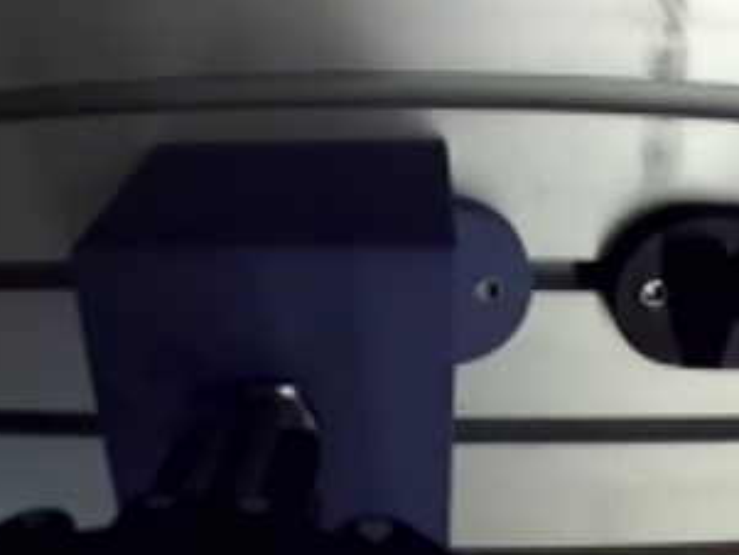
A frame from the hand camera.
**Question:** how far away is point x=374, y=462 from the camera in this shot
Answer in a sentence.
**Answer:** In camera coordinates, point x=374, y=462 has a depth of 192 millimetres.

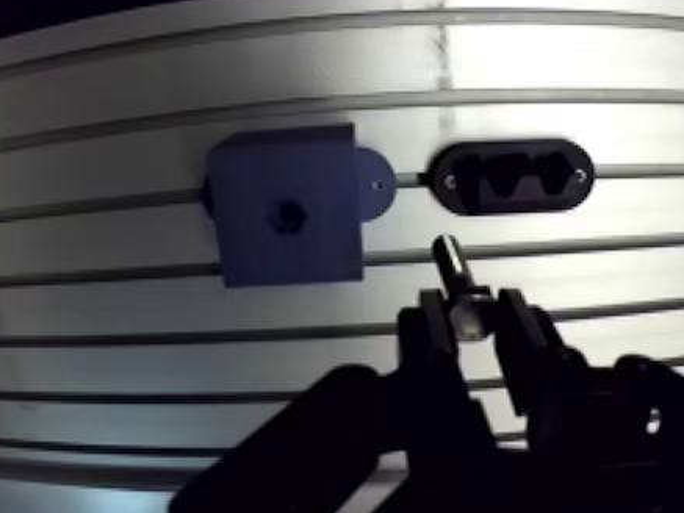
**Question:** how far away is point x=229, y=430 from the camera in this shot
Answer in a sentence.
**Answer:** In camera coordinates, point x=229, y=430 has a depth of 432 millimetres.

